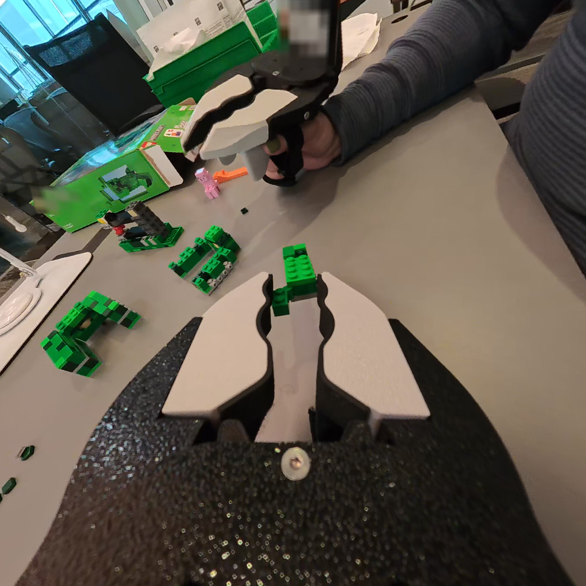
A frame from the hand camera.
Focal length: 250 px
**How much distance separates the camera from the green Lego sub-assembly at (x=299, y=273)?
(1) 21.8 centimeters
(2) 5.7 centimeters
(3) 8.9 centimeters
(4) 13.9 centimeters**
4

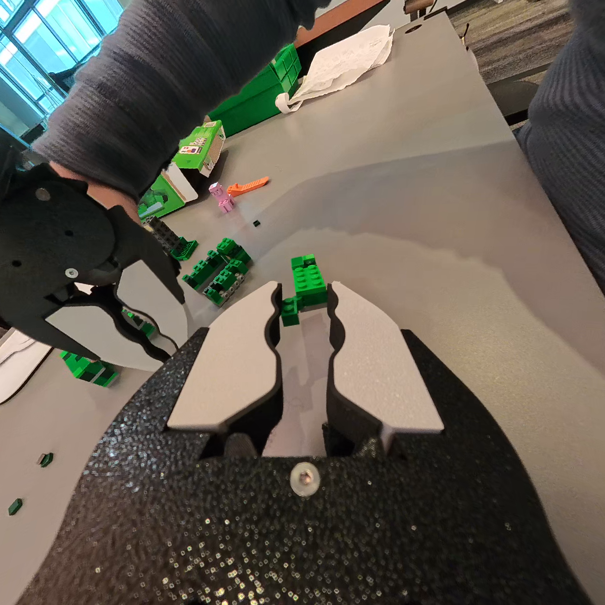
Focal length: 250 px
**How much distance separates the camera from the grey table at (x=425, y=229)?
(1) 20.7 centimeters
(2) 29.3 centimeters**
1

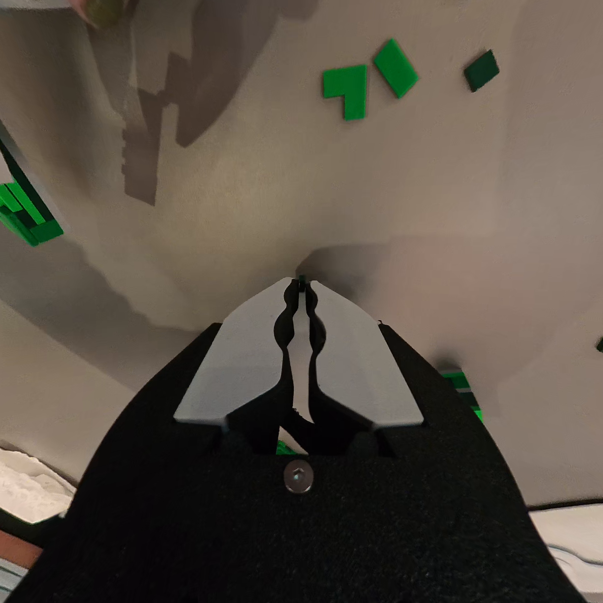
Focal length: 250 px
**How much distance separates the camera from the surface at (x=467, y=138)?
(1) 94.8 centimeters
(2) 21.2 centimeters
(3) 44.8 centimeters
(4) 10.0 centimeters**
4

